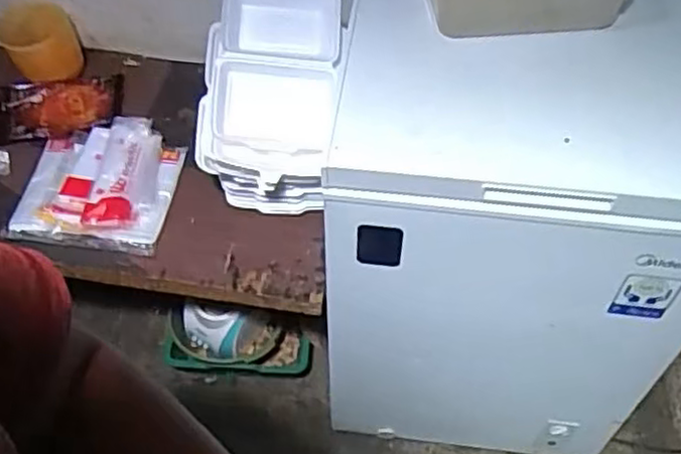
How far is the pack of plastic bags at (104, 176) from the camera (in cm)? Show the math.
Edges: (6, 236), (185, 148)
Physical span ≈ 33.5 cm
Span in the image = √((185 - 6)² + (236 - 148)²) = 199 px
Focal length ≈ 700 px
Distance from the camera = focal length · physical span / span in the image = 700 · 33.5 / 199 = 117.8 cm
